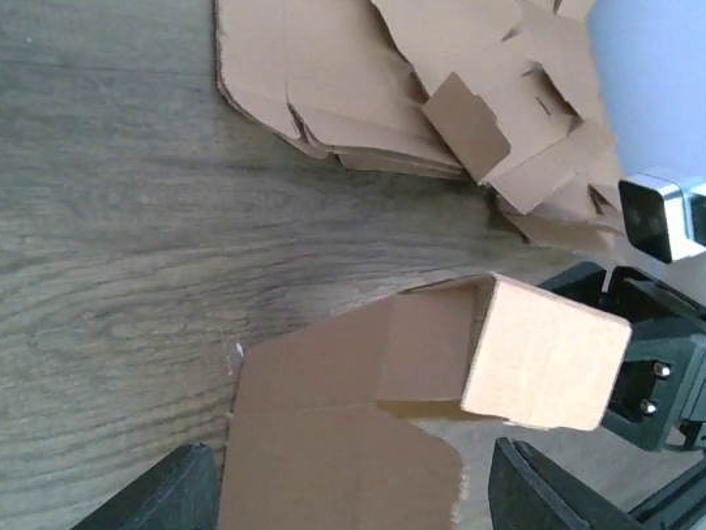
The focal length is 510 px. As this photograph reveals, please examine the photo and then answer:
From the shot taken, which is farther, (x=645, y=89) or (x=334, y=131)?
(x=645, y=89)

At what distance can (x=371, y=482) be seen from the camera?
19.5cm

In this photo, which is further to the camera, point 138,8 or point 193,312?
point 138,8

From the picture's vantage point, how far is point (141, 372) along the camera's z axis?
1.069 ft

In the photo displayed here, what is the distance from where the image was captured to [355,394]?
221 mm

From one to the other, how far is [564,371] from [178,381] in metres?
0.245

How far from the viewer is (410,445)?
0.598 feet

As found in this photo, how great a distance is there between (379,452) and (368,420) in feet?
0.048

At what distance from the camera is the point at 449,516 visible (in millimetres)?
160

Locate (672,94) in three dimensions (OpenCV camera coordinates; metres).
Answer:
(0.447, -0.238, 0.719)

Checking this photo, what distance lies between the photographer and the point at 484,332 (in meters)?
0.179

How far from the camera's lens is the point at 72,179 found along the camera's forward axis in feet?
1.095

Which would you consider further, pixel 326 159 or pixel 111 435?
pixel 326 159

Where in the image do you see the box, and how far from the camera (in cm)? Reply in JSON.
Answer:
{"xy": [359, 491], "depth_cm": 20.0}

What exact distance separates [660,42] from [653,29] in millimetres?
23

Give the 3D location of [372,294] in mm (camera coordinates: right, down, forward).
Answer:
(17, 26, 441)

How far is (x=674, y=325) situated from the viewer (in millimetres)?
238

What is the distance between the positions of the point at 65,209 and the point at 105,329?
0.267 feet
